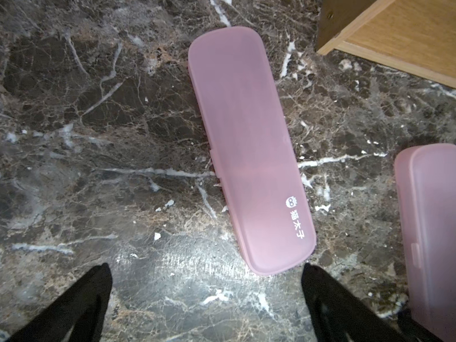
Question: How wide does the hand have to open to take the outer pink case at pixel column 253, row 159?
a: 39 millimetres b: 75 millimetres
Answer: b

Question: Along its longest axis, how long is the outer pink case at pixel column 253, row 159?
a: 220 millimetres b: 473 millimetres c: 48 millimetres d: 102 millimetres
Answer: a

